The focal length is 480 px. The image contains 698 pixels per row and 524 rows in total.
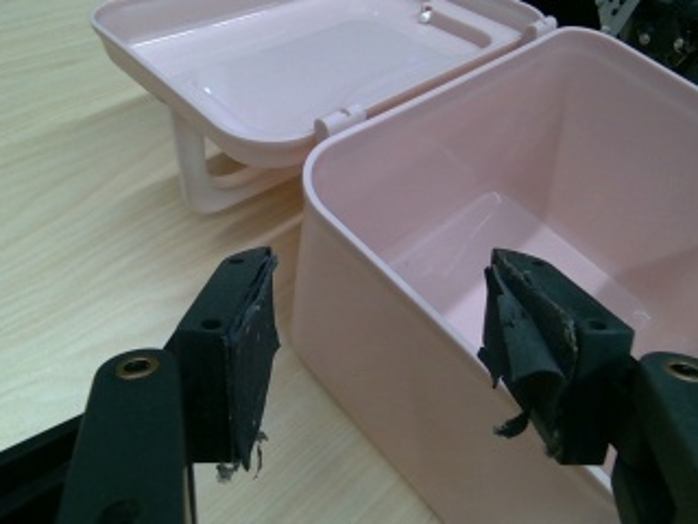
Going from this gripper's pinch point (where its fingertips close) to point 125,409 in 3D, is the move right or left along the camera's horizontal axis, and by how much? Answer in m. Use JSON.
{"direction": "left", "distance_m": 0.037}

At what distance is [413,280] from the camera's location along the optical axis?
0.298m

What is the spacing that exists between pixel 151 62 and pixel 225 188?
77 millimetres

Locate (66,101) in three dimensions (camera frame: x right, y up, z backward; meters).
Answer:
(-0.205, 0.117, -0.339)

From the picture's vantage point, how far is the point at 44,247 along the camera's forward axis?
0.881ft

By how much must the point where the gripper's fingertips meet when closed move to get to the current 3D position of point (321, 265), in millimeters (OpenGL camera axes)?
(-18, 6, -63)

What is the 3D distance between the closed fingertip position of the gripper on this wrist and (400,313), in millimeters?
40

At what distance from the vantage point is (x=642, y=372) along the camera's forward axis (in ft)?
0.230

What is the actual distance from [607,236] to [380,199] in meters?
0.173

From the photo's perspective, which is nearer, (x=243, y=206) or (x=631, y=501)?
(x=631, y=501)

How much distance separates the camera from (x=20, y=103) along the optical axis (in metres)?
0.330

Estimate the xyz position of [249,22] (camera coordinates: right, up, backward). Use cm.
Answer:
(-6.1, 14.7, -28.9)

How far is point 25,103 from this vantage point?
13.03 inches

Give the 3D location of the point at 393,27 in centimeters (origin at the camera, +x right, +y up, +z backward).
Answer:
(2.9, 15.5, -31.2)

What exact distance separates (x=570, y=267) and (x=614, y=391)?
27.3 cm

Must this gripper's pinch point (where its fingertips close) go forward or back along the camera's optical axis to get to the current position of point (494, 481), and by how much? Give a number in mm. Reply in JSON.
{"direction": "forward", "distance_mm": 50}

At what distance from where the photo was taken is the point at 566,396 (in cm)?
7.6

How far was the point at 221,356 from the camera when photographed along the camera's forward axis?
0.072 metres

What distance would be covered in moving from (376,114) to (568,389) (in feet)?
0.485

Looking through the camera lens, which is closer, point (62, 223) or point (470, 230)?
point (62, 223)

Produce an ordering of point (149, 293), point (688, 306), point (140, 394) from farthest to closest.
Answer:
point (688, 306), point (149, 293), point (140, 394)

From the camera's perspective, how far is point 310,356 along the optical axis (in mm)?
238

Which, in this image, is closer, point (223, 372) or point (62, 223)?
point (223, 372)

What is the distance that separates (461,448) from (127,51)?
226 mm

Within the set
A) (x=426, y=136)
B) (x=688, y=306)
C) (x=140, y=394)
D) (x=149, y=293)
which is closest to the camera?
(x=140, y=394)

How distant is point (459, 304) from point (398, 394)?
12.4 cm

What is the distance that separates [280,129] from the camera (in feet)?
0.729
